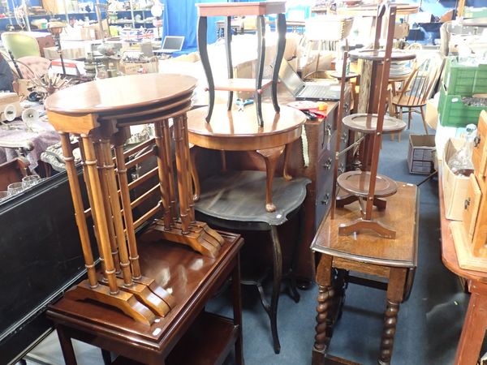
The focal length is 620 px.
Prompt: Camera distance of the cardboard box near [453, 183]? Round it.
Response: 230 cm.

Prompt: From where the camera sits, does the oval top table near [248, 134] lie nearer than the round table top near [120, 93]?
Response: No.

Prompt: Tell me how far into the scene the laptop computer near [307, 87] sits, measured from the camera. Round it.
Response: 346 cm.

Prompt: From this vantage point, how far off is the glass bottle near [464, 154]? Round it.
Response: 252 cm.

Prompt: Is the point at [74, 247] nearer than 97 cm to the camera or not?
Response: No.

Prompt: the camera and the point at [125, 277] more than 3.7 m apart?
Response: No.

